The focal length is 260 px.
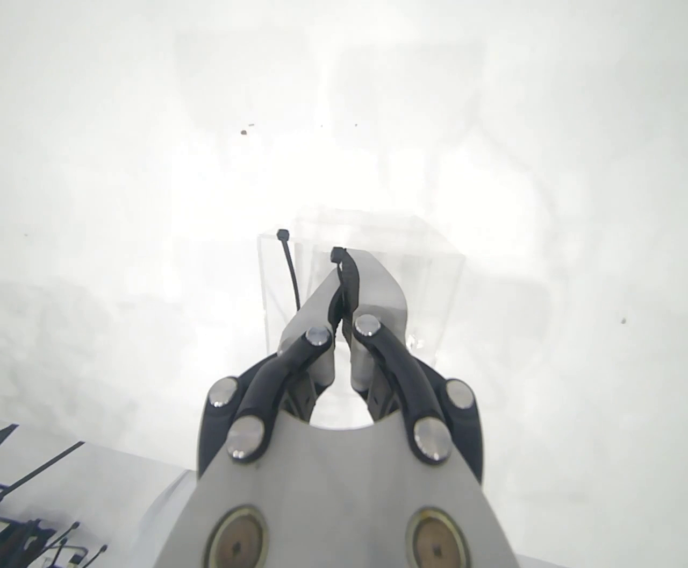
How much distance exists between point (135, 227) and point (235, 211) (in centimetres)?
7.8

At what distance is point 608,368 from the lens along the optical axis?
0.154 meters

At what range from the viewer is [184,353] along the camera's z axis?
0.676 ft

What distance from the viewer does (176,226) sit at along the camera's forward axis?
15.7cm

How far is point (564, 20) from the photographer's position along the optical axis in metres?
0.093

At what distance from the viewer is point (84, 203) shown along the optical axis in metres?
0.160

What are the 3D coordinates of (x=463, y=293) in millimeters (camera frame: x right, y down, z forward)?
(71, 13, 146)

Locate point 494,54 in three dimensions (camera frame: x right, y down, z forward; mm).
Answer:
(62, -91, 100)

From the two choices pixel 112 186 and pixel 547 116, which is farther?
pixel 112 186

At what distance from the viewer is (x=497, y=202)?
0.406 ft

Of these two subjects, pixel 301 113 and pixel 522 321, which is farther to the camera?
pixel 522 321

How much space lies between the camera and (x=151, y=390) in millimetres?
234

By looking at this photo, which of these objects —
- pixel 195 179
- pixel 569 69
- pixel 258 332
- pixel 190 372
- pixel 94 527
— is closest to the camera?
pixel 569 69

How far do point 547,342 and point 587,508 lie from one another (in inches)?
7.52

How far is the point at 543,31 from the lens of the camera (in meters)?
0.095

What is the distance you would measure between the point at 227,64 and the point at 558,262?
0.647 feet

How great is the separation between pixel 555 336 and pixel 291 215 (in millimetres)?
177
